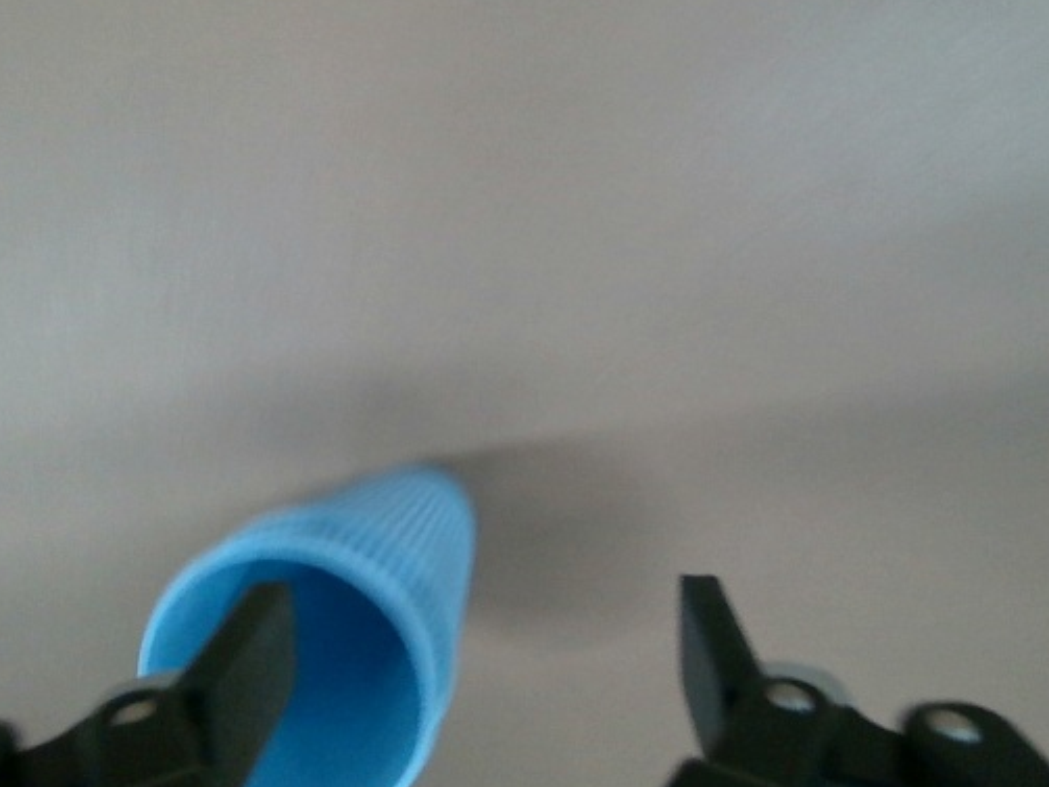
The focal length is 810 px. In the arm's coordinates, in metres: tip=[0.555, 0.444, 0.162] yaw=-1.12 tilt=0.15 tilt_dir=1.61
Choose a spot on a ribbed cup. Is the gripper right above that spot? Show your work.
Ribbed cup: pixel (411, 543)
Where the gripper would land: (563, 435)
Offset right in the image ≈ -0.035 m
Offset up in the image ≈ -0.012 m
Image right, in the arm's axes = (cos(yaw), sin(yaw)) = (cos(-1.12), sin(-1.12)) = (0.436, -0.900)
Image up, in the arm's axes = (-sin(yaw), cos(yaw)) = (0.900, 0.436)
Move = offset right × image right + offset up × image up = -0.035 × (0.436, -0.900) + (-0.012) × (0.900, 0.436) = (-0.026, 0.026) m
Goal = tip + move = (0.555, 0.444) + (-0.026, 0.026) = (0.529, 0.470) m
Distance to move = √((-0.026)² + 0.026²) = 0.037 m
Lined up (within 0.02 m)? 0.037 ≥ 0.02, so no
